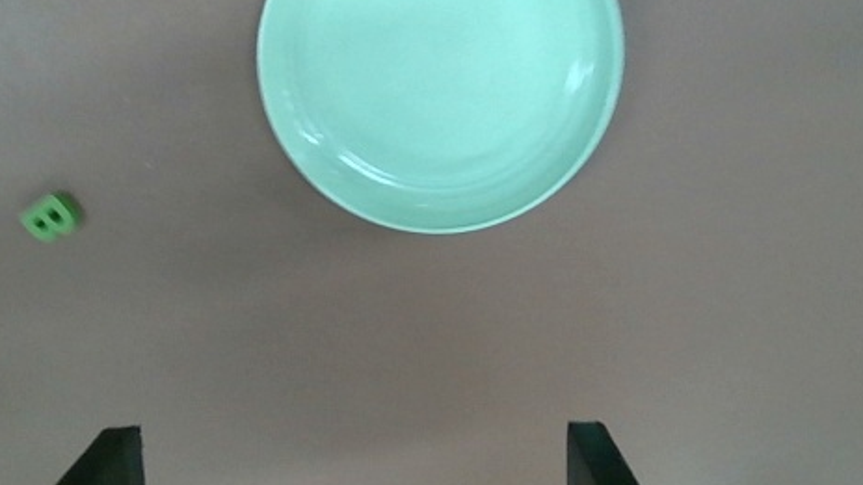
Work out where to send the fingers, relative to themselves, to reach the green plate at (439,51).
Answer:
Shift 3.5 cm to the right, 10.2 cm up and 26.2 cm forward.
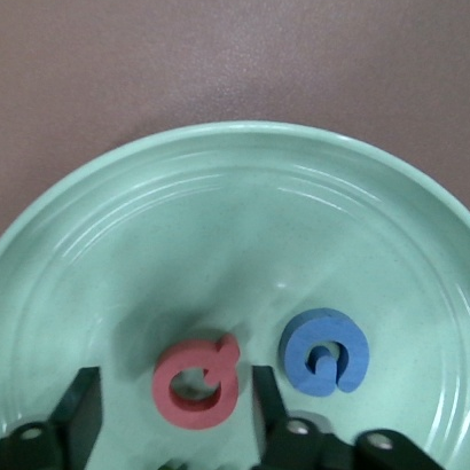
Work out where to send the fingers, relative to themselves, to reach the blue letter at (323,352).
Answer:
Shift 5.5 cm to the right, 1.3 cm up and 0.0 cm forward.
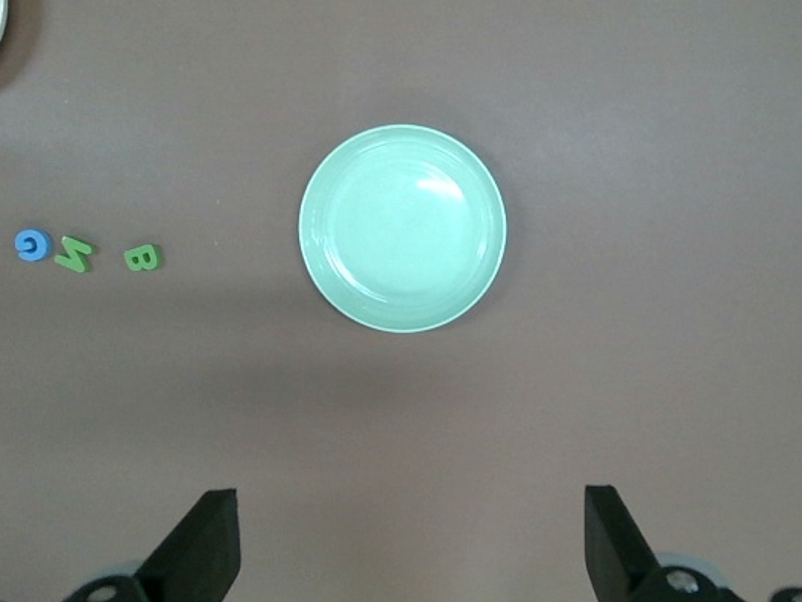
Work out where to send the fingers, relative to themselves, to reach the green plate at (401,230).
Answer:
Shift 3.3 cm to the left, 6.3 cm up and 43.1 cm forward.
